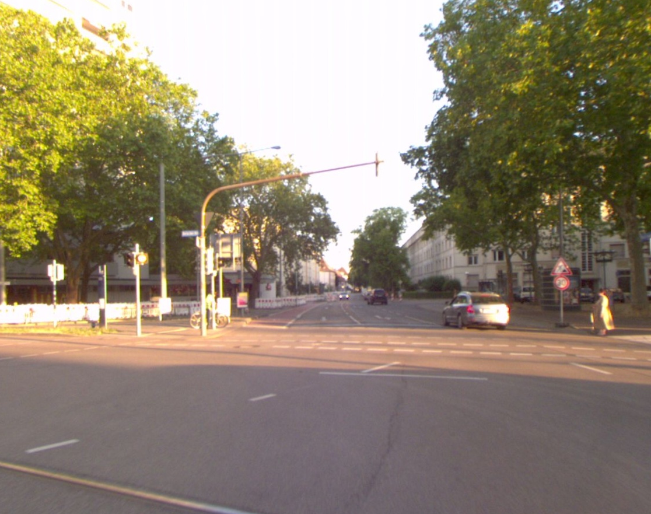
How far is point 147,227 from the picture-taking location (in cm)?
3623

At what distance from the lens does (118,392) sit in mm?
8685

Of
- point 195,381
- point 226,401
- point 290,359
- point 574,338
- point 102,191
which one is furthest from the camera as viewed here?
point 102,191

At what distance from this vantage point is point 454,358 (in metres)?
12.7

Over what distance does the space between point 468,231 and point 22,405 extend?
153ft

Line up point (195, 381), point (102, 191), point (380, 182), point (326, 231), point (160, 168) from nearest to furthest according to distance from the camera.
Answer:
point (195, 381) → point (380, 182) → point (160, 168) → point (102, 191) → point (326, 231)

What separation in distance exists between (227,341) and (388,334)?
601cm

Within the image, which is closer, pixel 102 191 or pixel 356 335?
pixel 356 335

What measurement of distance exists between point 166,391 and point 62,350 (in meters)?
9.36

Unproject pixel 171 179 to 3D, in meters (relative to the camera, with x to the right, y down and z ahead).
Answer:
(-10.48, -5.24, 36.51)

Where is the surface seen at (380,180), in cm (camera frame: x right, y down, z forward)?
(179, -244, 1739)

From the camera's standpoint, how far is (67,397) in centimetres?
832

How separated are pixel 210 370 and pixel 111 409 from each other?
3596 mm

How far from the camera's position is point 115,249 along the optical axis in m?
50.9

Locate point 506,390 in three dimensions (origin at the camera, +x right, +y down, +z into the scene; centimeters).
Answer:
(295, 218, 861)

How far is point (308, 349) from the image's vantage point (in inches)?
583

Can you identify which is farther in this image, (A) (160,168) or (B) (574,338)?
(A) (160,168)

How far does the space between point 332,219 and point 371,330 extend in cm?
3631

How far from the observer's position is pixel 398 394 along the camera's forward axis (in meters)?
8.23

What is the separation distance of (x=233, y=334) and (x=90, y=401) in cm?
1359

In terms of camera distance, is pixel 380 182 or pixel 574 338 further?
pixel 574 338

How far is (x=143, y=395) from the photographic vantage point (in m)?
8.48

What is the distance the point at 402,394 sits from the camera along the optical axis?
8.26m
